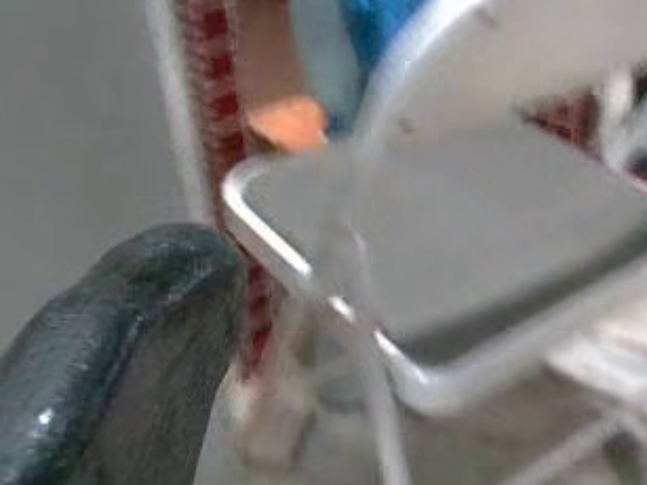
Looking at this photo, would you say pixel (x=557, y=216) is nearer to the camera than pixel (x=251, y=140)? yes
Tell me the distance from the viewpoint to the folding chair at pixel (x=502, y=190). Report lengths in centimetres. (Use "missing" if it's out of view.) 84.6 cm
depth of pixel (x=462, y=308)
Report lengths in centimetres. 71.0 cm
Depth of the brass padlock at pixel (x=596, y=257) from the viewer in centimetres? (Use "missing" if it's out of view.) missing
